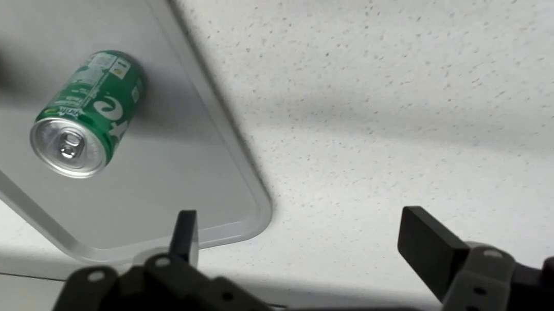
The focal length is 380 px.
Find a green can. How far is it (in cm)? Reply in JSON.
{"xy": [84, 119], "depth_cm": 25.2}
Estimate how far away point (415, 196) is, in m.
0.401
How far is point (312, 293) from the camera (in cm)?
55.4
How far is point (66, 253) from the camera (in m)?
0.514
